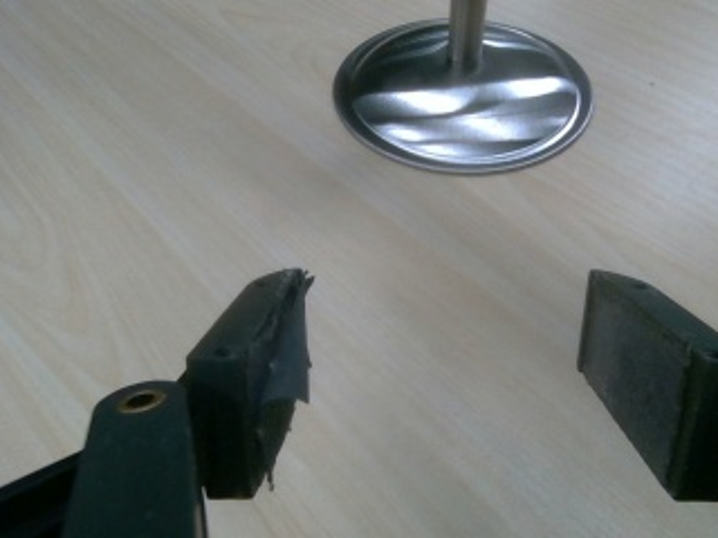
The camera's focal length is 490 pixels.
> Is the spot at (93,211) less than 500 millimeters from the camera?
Yes
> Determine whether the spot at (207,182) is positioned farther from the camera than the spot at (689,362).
Yes
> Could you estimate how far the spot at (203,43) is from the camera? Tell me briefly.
324 millimeters from the camera.
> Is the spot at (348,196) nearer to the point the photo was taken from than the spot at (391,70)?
Yes
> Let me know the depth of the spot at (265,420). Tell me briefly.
76 millimeters, roughly.
